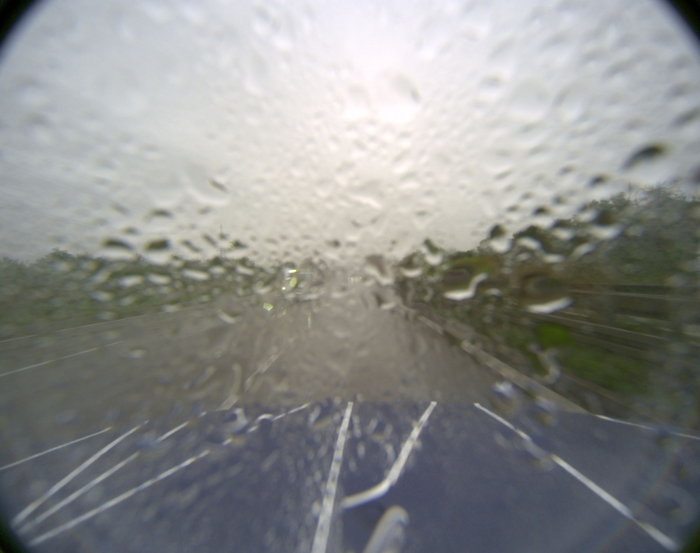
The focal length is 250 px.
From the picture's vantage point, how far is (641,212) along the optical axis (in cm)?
2961

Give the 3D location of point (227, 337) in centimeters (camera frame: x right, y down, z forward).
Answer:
(-356, 167, 708)

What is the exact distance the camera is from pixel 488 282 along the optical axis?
8.63m

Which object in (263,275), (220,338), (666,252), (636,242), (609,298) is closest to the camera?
(609,298)

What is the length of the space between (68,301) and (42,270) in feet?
8.97

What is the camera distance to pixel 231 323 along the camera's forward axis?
29.8 feet

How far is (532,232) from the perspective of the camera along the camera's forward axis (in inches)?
1692

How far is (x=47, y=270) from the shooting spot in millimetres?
16422

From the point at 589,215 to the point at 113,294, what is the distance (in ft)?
171

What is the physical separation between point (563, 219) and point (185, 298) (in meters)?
52.0

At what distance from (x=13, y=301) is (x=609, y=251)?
162ft

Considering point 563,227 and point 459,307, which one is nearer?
point 459,307

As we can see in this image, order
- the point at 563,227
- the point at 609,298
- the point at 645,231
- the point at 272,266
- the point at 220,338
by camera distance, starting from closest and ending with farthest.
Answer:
the point at 609,298
the point at 220,338
the point at 645,231
the point at 563,227
the point at 272,266

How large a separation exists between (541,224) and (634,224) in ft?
57.3

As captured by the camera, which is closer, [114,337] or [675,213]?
[114,337]

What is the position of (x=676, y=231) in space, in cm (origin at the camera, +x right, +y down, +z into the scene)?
(3064, -447, 2319)

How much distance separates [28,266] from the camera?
51.8 ft

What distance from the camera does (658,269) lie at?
22027 mm

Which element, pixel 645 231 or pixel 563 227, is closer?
pixel 645 231

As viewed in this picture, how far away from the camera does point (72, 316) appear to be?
12172 millimetres

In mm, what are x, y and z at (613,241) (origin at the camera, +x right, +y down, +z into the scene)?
(31166, -4470, 29221)

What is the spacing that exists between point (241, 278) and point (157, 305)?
23.7m

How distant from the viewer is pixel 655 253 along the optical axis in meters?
23.3
